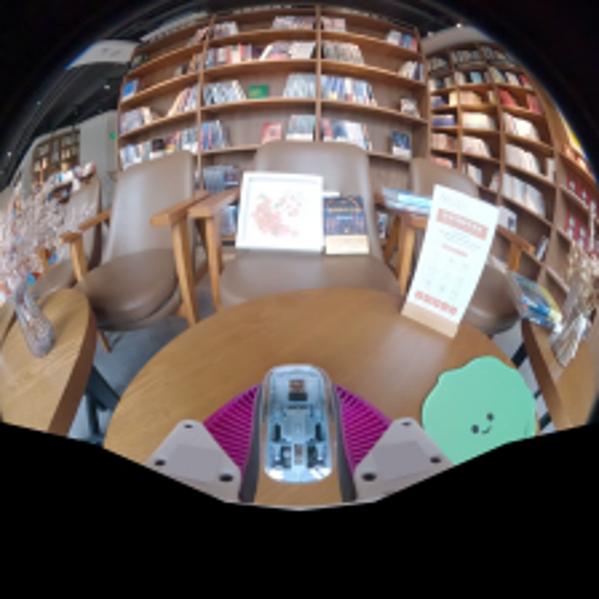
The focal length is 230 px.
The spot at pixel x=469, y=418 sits 20.0 centimetres from the camera.
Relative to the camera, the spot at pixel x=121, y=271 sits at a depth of 67.7 centimetres.
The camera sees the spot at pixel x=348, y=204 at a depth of 78.4 centimetres.
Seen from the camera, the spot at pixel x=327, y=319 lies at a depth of 35.6 centimetres.
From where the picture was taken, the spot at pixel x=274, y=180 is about 76.9 centimetres away.
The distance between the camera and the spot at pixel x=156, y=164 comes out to 74.8 centimetres.
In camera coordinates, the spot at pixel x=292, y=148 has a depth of 78.9 centimetres.
